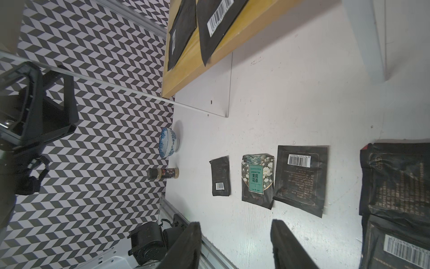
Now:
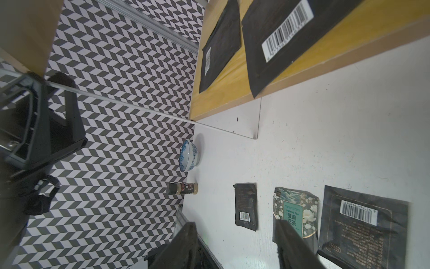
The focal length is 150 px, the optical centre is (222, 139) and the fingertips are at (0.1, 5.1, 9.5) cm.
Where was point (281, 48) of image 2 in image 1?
[218, 25]
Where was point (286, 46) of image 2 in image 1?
[220, 23]
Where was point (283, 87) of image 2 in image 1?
[223, 56]
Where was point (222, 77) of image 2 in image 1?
[184, 54]
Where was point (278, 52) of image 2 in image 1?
[216, 29]
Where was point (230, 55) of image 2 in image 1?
[189, 35]
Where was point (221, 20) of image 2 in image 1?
[183, 5]
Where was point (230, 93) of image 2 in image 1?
[189, 66]
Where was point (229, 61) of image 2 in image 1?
[189, 40]
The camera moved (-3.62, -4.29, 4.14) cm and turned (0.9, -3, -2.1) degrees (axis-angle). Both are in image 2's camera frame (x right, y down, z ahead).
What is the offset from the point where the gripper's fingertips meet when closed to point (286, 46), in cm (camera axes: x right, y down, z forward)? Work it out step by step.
Match in image 1: (220, 23)
Lens distortion: small
With the camera's turn undone = (220, 23) rotated by (-0.9, 3, 2.1) degrees = (232, 27)
Shift in x = 232 - 286 = -54 px
Pixels from centre = 232 - 222 = 10 px
Depth = (focal length × move right - pixels from centre × move ahead) / shift = (150 × (-3.62) - 10 × 4.14) / (-54) = (-543 - 41.4) / (-54) = -584.4 / (-54) = 10.8 cm
Right of the camera ≈ 4.5 cm
Down from the camera ≈ -6.3 cm
From the fingertips = (right, down, depth) - fingertips = (4.5, -6.3, 10.8) - (0.1, 5.1, 9.5) = (4.4, -11.4, 1.3) cm
Between the fingers? no
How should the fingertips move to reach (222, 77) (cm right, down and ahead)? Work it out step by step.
Match in image 1: (184, 54)
Lens distortion: small
With the camera's turn undone = (184, 54) rotated by (-0.9, 3, 2.1) degrees = (196, 57)
Shift in x = 196 - 222 = -26 px
Pixels from centre = 196 - 222 = -26 px
Depth = (focal length × move right - pixels from centre × move ahead) / shift = (150 × (-3.62) - (-26) × 4.14) / (-26) = (-543 - (-107.64)) / (-26) = -435.36 / (-26) = 16.7 cm
Right of the camera ≈ -0.1 cm
Down from the camera ≈ -6.5 cm
From the fingertips = (right, down, depth) - fingertips = (-0.1, -6.5, 16.7) - (0.1, 5.1, 9.5) = (-0.2, -11.6, 7.2) cm
Between the fingers? no
